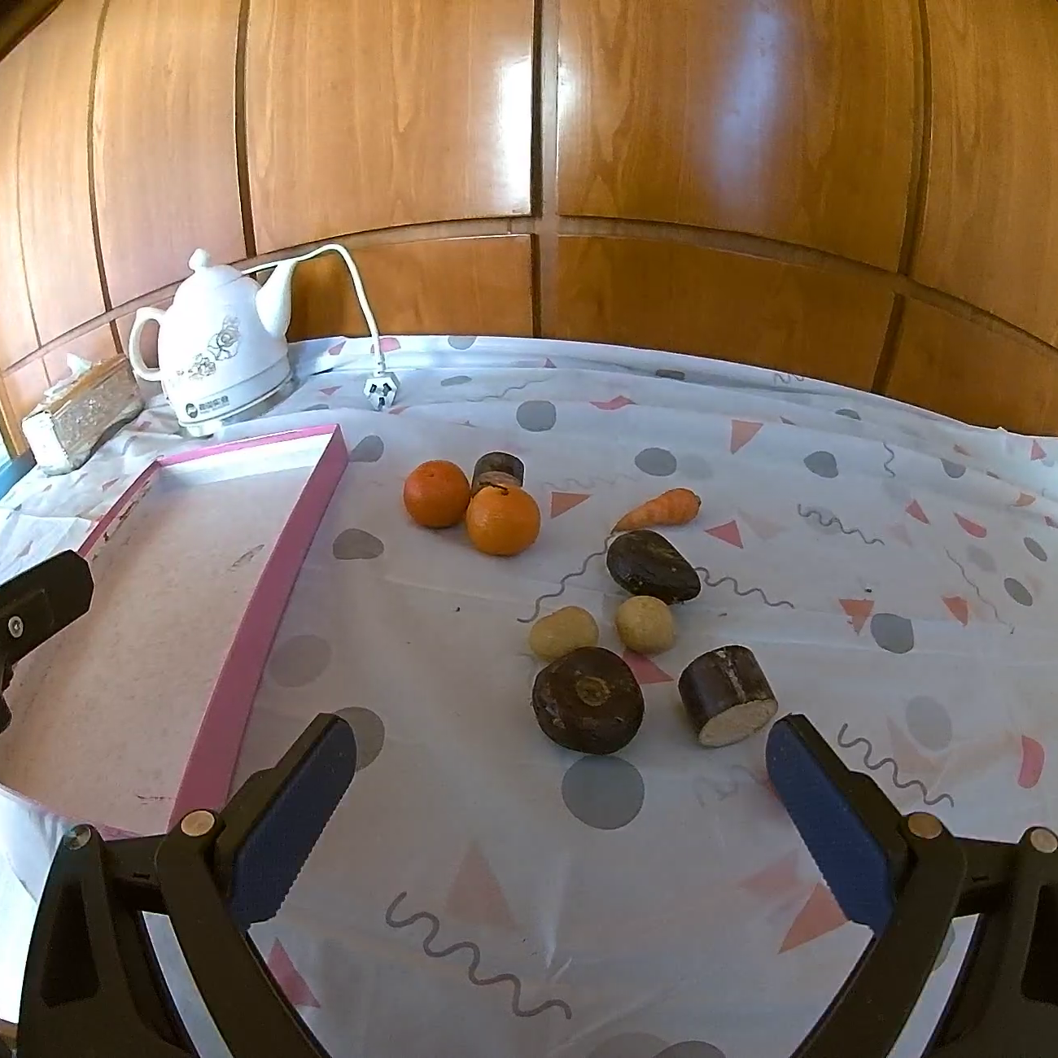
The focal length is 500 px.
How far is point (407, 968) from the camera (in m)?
0.12
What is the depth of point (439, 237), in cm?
44.0
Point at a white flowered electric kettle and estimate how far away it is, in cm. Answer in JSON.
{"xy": [221, 351], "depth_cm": 37.3}
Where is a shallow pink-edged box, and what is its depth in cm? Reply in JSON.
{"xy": [303, 522], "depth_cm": 25.9}
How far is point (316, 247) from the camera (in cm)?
44.8
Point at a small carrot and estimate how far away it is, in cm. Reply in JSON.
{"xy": [657, 509], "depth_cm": 29.5}
